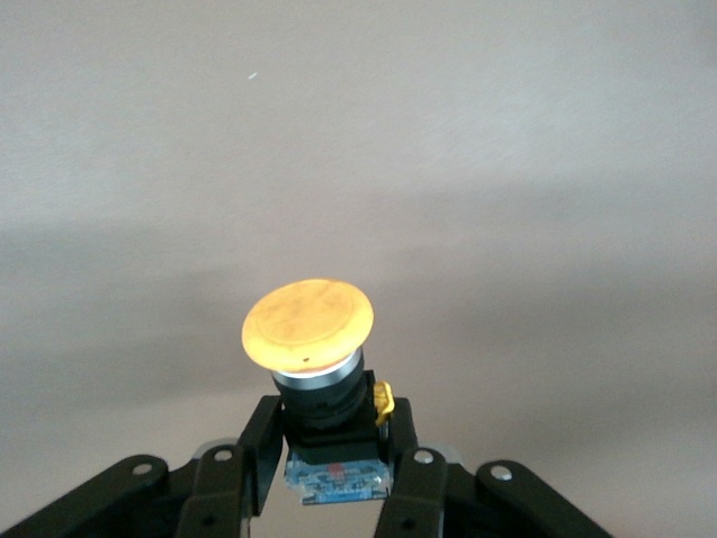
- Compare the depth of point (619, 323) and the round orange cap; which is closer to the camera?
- The round orange cap is closer.
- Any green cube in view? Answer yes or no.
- No
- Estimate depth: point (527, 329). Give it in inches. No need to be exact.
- Somewhere near 13 inches.
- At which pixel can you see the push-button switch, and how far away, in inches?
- (317, 377), 5 inches
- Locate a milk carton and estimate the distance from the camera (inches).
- I can't answer that: there isn't a milk carton in the photo.
